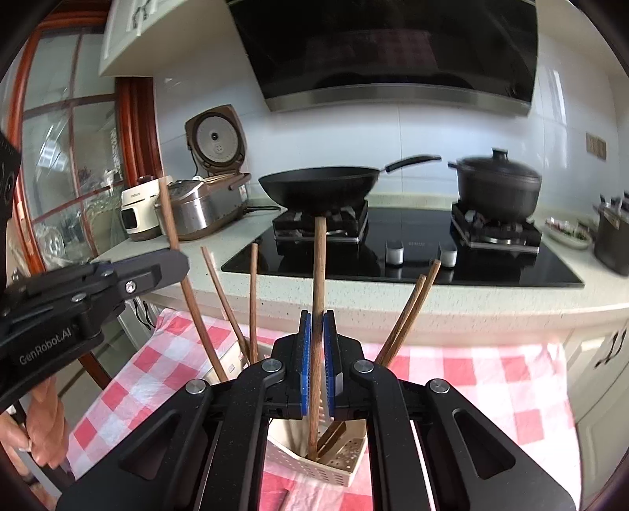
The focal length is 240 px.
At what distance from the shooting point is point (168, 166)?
105.5 centimetres

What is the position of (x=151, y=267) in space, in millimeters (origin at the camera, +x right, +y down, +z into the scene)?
(-84, 4, 104)

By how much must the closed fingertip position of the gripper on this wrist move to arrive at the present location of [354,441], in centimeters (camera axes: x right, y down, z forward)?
(3.3, 12.2, 3.8)

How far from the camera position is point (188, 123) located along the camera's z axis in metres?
0.757

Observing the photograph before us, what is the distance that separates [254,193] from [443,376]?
37.01 inches

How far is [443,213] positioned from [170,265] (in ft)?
2.523

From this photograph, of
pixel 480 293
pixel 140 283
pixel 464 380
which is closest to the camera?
pixel 140 283

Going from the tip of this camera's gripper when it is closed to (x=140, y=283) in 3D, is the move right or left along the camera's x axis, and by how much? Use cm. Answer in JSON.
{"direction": "left", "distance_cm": 8.8}

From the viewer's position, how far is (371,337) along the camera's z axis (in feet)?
1.252

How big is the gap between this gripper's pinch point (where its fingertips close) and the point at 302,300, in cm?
25.1

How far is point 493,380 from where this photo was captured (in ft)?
0.883

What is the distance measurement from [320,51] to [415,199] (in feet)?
1.920

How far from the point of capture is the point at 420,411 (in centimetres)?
6.3

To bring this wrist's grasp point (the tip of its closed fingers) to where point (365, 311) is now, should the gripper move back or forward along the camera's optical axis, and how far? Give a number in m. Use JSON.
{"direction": "forward", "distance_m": 0.213}

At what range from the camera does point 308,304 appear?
36.8 centimetres

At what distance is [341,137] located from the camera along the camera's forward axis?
78.7 centimetres

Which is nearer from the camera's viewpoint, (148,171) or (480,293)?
(480,293)

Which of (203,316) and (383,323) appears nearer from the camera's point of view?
(383,323)

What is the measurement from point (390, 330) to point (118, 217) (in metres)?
1.521

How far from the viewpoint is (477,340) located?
0.324 meters

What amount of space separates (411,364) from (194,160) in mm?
1157

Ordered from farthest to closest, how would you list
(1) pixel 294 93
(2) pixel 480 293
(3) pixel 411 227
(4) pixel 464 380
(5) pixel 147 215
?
(5) pixel 147 215 > (1) pixel 294 93 > (3) pixel 411 227 > (2) pixel 480 293 > (4) pixel 464 380

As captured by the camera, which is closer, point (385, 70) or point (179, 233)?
point (385, 70)

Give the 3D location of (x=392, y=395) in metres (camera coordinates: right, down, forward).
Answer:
(0.024, 0.042, 0.065)

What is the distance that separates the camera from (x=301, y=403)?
6.9 centimetres

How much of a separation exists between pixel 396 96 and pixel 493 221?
467 millimetres

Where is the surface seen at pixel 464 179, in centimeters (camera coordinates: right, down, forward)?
(34.5, -18.8, 46.8)
